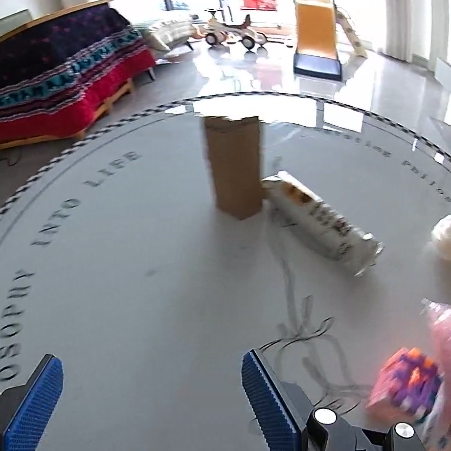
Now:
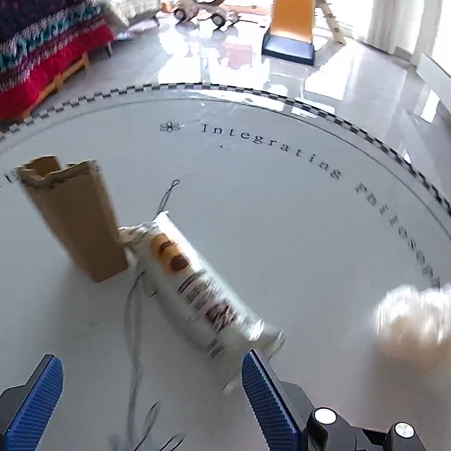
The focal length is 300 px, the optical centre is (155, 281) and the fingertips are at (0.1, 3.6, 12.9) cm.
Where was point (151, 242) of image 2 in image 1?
[282, 186]
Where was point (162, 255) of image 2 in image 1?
[293, 193]
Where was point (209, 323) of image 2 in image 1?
[336, 231]
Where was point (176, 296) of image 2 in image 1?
[308, 218]
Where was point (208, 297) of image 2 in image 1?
[332, 215]
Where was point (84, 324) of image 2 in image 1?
[236, 248]
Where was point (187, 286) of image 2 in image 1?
[315, 211]
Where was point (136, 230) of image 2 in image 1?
[267, 180]
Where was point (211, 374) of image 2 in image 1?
[341, 272]
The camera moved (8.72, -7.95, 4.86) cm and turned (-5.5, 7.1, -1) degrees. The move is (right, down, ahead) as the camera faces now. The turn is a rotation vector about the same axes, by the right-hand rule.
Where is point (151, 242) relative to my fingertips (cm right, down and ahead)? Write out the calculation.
In image 1: (282, 186)
Lens distortion: too large to triangulate
Depth by eye ≈ 19.1 cm
Right of the camera = (x - centre x) × depth / focal length = (151 - 155) × 19.1 / 300 = -0.3 cm
Down from the camera = (y - centre y) × depth / focal length = (242 - 281) × 19.1 / 300 = -2.5 cm
From the fingertips = (right, down, depth) - fingertips = (-0.3, -2.5, 19.1) - (0.1, 3.6, 12.9) = (-0.4, -6.1, 6.2) cm
Between the fingers? no
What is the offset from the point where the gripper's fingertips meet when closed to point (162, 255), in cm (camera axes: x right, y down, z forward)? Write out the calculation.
In image 1: (293, 193)
Lens distortion: too large to triangulate
Depth by eye ≈ 18.6 cm
Right of the camera = (x - centre x) × depth / focal length = (162 - 155) × 18.6 / 300 = 0.4 cm
Down from the camera = (y - centre y) × depth / focal length = (255 - 281) × 18.6 / 300 = -1.6 cm
From the fingertips = (right, down, depth) - fingertips = (0.4, -1.6, 18.6) - (0.1, 3.6, 12.9) = (0.3, -5.2, 5.7) cm
Between the fingers? no
